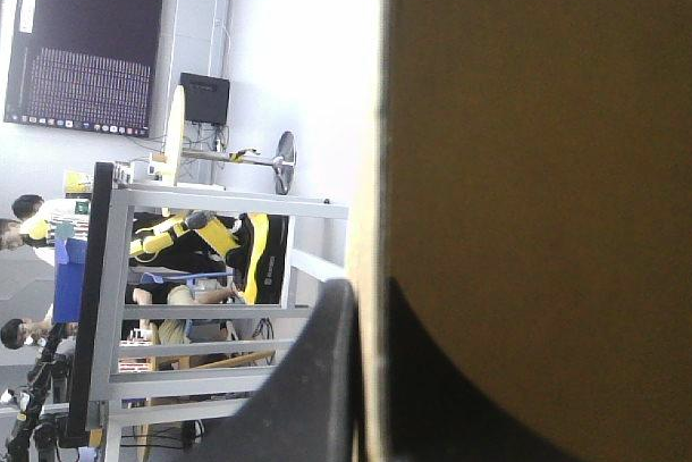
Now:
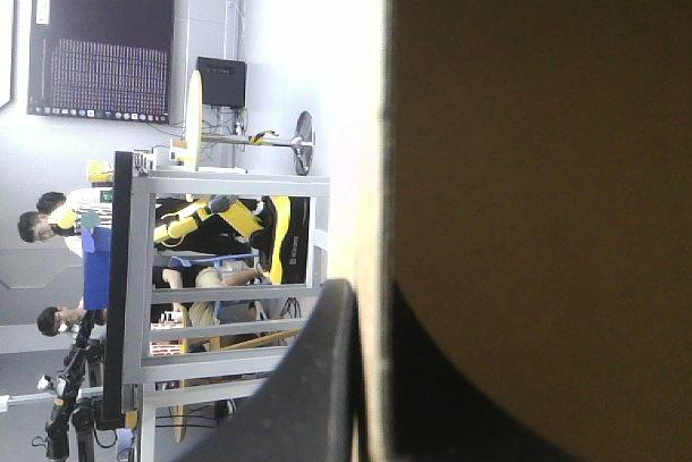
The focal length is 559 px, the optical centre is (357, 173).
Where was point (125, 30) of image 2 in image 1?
[109, 42]
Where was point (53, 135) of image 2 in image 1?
[29, 144]
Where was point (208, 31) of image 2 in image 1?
[193, 47]
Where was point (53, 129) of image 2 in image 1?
[30, 138]
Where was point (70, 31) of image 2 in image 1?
[54, 40]
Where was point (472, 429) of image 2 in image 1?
on the gripper
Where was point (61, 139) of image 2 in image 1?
[37, 148]
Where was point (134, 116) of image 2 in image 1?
[113, 128]
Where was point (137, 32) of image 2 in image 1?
[122, 45]
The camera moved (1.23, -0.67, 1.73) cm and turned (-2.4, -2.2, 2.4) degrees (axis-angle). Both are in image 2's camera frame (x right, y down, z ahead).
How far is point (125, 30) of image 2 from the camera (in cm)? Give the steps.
In image 1: (109, 42)
Lens distortion: small
With the camera's turn undone = (109, 42) rotated by (2.4, 2.2, -2.4) degrees = (126, 29)
Disparity in x = 126 - 125 = 1 px, too small to triangulate
Estimated depth ≈ 479.0 cm
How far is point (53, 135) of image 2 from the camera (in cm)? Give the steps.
In image 1: (29, 144)
Lens distortion: small
With the camera's turn undone = (29, 144) rotated by (2.4, 2.2, -2.4) degrees = (55, 134)
Disparity in x = 55 - 53 = 2 px, too small to triangulate
Estimated depth ≈ 461.6 cm
